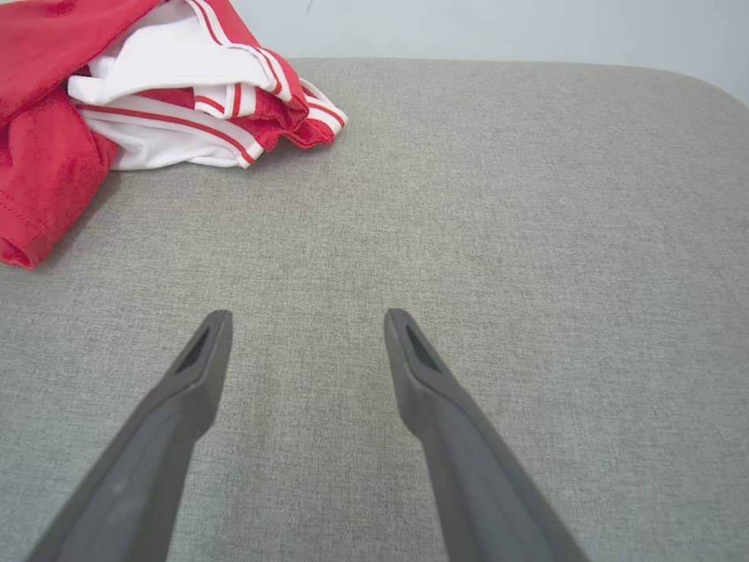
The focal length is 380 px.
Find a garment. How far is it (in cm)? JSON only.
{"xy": [200, 106], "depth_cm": 20.8}
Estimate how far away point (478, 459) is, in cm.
6.7
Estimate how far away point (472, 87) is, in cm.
30.3
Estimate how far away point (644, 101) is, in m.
0.30
